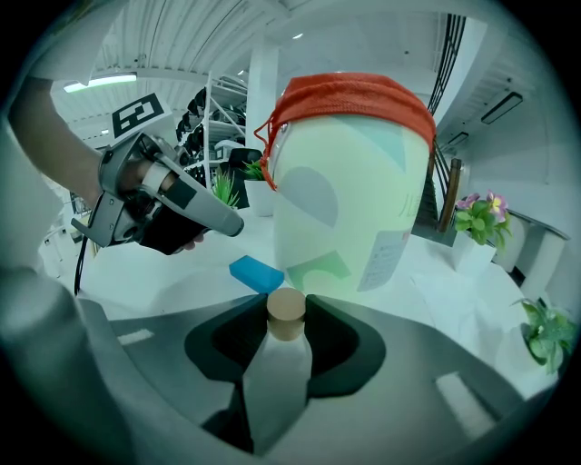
(1) What is the depth value of the blue block at (256, 272)?
Solution: 5.8 inches
(2) Estimate how far from the lens the tan cylinder block at (289, 307) is.
Solution: 3.7 inches
(3) Estimate how far from the lens the container at (355, 181) is.
Solution: 3.3 inches
(4) Now determine: point (252, 172) or point (309, 121), which is farther from the camera?
Solution: Point (252, 172)
(5) How far do you reckon point (252, 172) is from the container at (355, 181)?
Solution: 11.8 inches
(6) Please tell me the depth of point (372, 267) as seen from the camera.
Solution: 4.1 inches
(7) please estimate depth for point (298, 267)
Solution: 5.1 inches
(8) How much more distant from the viewpoint is point (227, 248) than point (282, 356)?
Solution: 5.4 inches
